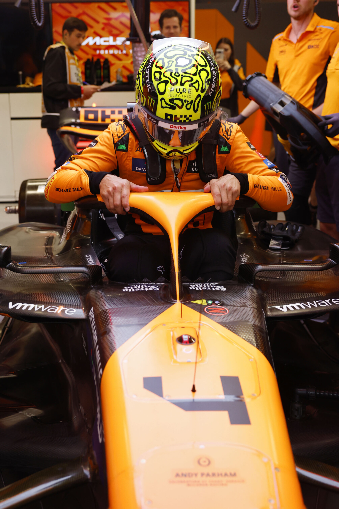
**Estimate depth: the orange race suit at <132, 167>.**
8.2 feet

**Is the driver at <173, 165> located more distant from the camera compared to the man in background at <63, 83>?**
nope

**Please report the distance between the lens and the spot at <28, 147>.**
20.1 feet

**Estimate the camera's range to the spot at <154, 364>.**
6.1 feet

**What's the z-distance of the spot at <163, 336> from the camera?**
6.3 feet

